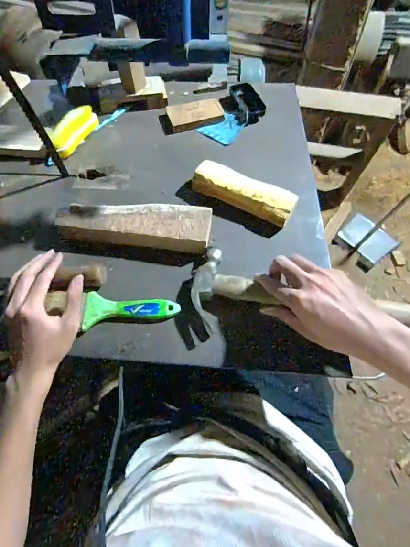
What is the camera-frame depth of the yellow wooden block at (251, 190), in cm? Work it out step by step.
Opposite edges: (194, 170), (292, 212)
Real span parallel to the image plane ≈ 18.5 cm
Span in the image = √((292 - 194)² + (212 - 170)²) = 107 px
Focal length ≈ 310 px
Depth = focal length × real span / span in the image = 310 × 18.5 / 107 = 53.6 cm
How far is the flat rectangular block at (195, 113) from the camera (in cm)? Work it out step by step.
Opposite edges: (167, 121), (223, 108)
Real span parallel to the image plane ≈ 12.4 cm
Span in the image = √((223 - 167)² + (121 - 108)²) = 57 px
Depth = focal length × real span / span in the image = 310 × 12.4 / 57 = 67.4 cm
